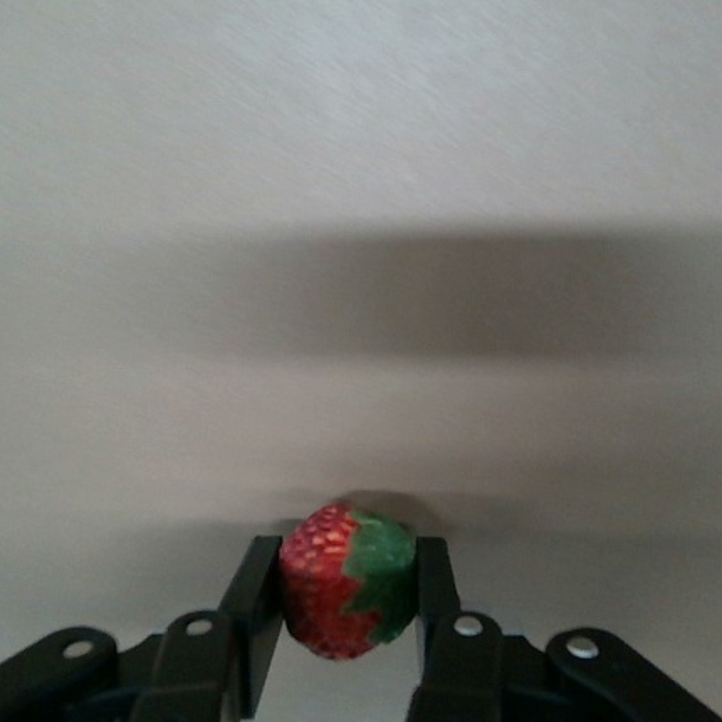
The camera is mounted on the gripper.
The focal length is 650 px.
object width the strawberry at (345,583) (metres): 0.03
